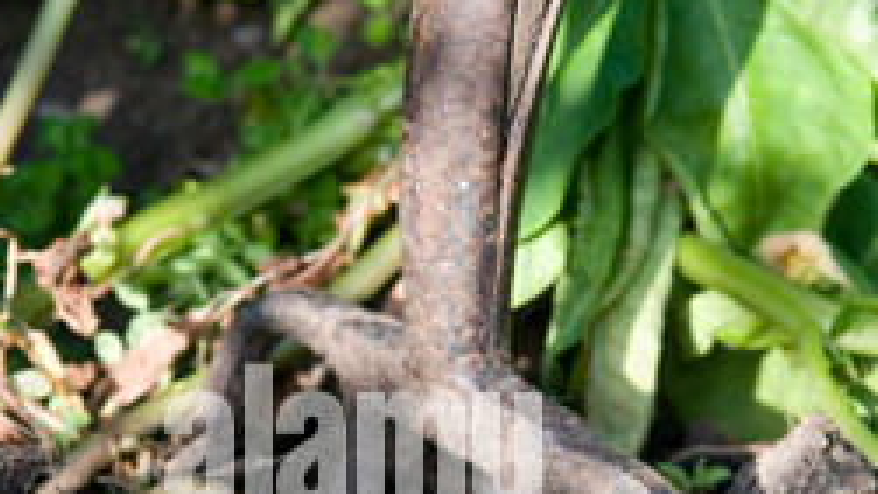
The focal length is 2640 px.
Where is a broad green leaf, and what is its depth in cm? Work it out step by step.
Pixel: (634, 324)
Edge pixels: (613, 443), (652, 155)
Size in pixels = sqrt((652 - 613)^2 + (443 - 155)^2) = 291 px
Physical size: about 9.2 cm
Depth = focal length * physical size / size in pixels = 2640 * 9.2 / 291 = 83.5 cm
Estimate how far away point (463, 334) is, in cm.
74.8
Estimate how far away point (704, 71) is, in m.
0.847
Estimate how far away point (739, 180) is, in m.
0.846
